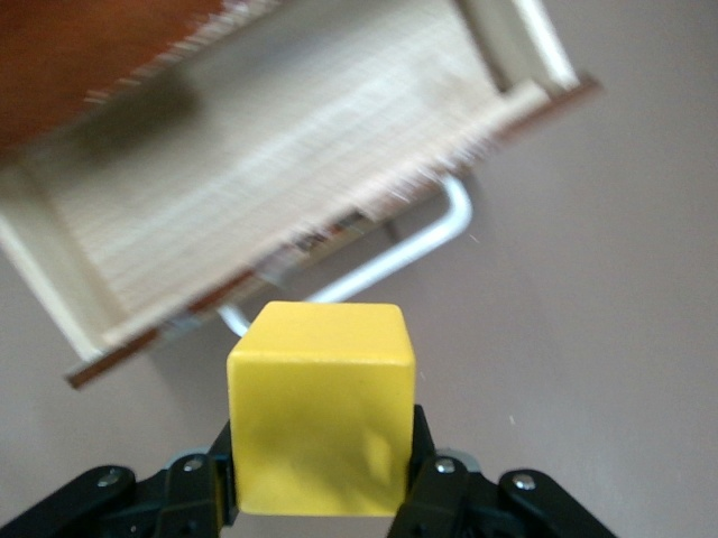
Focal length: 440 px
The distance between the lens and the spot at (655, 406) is 44.5 cm.
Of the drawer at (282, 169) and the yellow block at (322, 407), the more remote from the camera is the drawer.
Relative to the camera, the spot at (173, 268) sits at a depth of 29.7 cm.
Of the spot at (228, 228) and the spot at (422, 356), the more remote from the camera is the spot at (422, 356).
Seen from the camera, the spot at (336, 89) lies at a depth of 28.7 cm.
